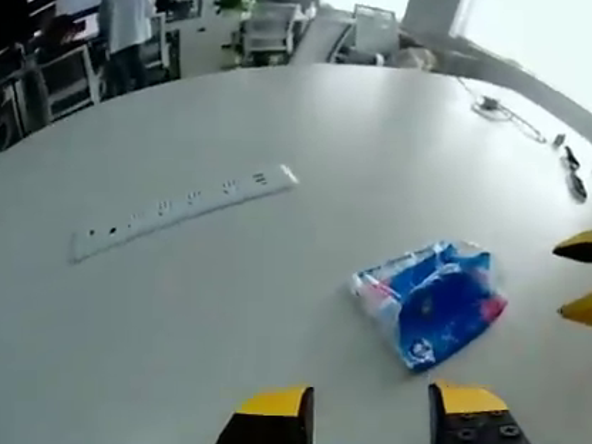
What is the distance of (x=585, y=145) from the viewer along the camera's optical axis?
0.859 m

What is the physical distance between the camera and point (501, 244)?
324 mm

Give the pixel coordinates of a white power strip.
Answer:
(182,209)

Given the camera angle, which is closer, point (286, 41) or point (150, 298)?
point (150, 298)

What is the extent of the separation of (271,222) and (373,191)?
0.143m

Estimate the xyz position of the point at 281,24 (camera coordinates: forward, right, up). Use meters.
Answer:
(2.556, -0.260, 1.960)

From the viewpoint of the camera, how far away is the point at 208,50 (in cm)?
249.4

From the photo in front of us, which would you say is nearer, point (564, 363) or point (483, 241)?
point (564, 363)

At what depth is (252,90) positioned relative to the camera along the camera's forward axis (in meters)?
0.664

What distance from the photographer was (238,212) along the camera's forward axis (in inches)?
13.44

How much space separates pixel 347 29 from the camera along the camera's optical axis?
1414 millimetres

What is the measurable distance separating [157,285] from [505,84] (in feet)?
7.927

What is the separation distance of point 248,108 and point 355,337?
49.2 cm

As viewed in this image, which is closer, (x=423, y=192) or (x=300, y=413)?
(x=300, y=413)

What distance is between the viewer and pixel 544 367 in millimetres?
193

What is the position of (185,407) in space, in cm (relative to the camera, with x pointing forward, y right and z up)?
(18.4, -9.0, -13.1)

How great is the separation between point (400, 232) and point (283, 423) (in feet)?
0.933

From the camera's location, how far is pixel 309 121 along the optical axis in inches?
21.02
